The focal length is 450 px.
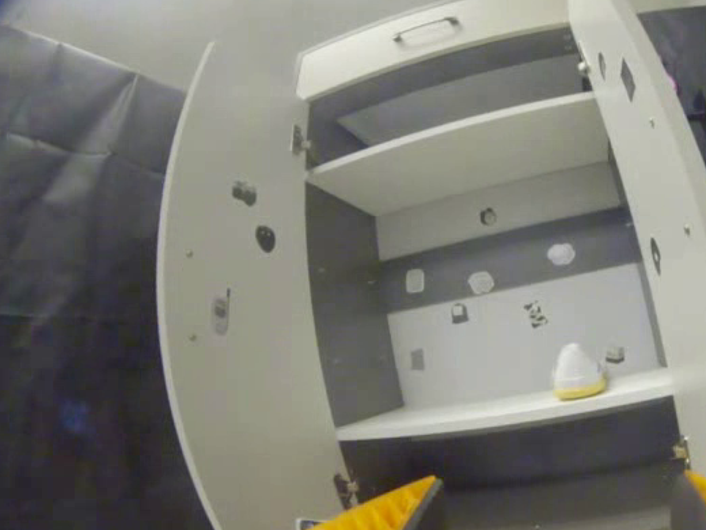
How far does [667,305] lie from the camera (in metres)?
0.34

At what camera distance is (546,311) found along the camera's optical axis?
0.73m

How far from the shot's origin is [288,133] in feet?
2.28

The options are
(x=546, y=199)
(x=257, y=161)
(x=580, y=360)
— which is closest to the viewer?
(x=580, y=360)

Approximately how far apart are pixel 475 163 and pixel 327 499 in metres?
0.66

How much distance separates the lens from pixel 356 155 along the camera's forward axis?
704mm

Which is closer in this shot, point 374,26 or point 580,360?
point 580,360

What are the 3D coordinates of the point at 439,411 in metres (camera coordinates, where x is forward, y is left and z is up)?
(0.675, -0.130, -0.273)

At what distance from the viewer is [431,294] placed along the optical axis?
0.87m

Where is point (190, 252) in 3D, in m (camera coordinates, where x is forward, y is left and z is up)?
(0.479, 0.191, 0.019)

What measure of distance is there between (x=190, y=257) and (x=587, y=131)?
2.038 ft

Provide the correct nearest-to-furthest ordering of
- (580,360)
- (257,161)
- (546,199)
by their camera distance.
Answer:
(580,360), (257,161), (546,199)

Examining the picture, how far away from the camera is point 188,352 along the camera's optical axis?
43.9 centimetres

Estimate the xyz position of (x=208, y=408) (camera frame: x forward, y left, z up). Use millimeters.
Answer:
(436, 171, -160)

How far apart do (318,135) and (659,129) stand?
62.1 cm

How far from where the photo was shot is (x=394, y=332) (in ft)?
2.93

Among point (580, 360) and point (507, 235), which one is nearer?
point (580, 360)

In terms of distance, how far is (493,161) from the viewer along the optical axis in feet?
2.39

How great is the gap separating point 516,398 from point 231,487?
0.45m

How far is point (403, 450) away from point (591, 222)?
0.61m

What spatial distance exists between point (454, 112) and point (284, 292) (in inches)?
20.74

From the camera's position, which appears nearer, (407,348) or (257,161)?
(257,161)

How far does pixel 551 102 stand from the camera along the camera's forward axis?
552 mm
